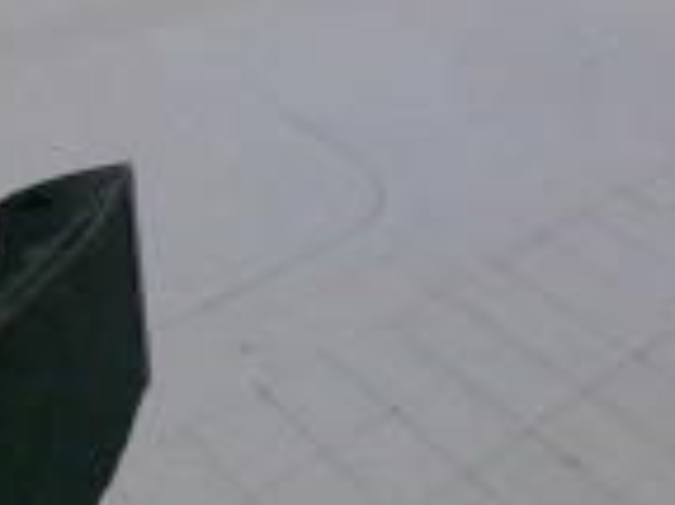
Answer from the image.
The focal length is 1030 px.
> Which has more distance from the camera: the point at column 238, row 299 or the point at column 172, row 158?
the point at column 172, row 158
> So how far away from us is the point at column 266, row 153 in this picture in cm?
about 32.4 centimeters
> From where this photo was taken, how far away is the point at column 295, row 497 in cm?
about 21.5 centimeters
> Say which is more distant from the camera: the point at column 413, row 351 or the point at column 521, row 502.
the point at column 413, row 351
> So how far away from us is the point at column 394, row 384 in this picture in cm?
about 24.1 centimeters
